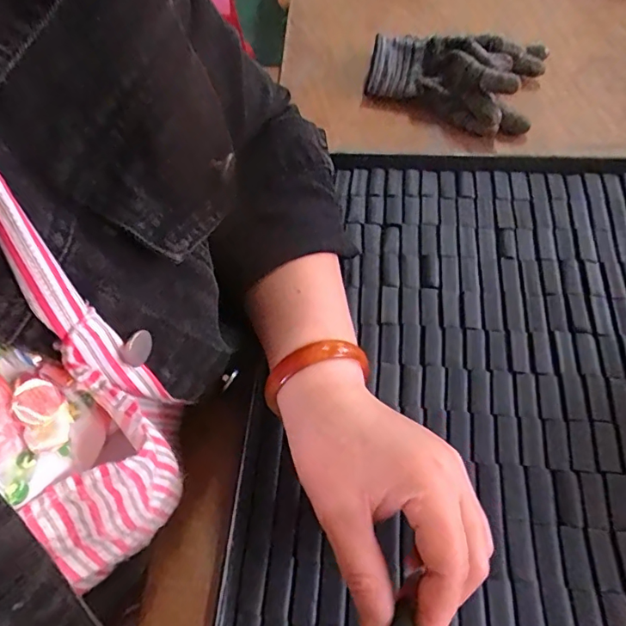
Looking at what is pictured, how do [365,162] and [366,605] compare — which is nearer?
[366,605]

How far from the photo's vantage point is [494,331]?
356 millimetres

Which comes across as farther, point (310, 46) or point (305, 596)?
point (310, 46)

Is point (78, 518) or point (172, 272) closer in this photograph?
point (78, 518)

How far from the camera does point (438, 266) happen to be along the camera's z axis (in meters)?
0.385

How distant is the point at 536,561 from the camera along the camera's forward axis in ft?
0.921

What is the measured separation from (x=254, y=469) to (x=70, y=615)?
121mm

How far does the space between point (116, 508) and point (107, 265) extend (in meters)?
0.101

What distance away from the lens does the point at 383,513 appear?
223mm

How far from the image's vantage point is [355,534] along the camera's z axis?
0.726 ft

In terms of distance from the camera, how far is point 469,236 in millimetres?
400

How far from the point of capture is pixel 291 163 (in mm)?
321

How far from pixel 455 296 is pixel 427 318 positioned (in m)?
0.030

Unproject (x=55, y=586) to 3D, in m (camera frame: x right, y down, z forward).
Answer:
(-0.104, 0.110, 0.200)

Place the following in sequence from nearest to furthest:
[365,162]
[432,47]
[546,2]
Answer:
[365,162]
[432,47]
[546,2]

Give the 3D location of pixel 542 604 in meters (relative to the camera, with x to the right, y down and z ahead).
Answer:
(0.125, 0.159, 0.270)

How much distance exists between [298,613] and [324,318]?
0.164 m

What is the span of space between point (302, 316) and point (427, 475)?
11.1 cm

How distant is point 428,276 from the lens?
1.249 feet

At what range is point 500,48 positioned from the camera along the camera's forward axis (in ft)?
1.623

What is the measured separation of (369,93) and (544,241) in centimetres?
23.9

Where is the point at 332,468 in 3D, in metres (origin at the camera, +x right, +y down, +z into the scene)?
(0.009, 0.073, 0.234)

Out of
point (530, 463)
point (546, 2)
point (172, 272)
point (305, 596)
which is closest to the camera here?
point (172, 272)
